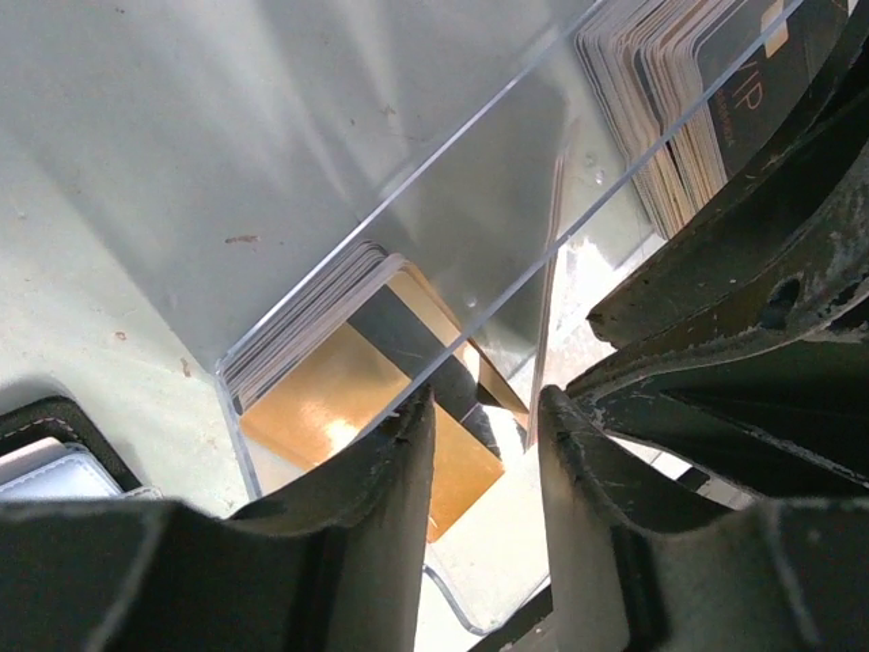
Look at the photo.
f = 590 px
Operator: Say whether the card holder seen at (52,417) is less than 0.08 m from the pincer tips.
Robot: no
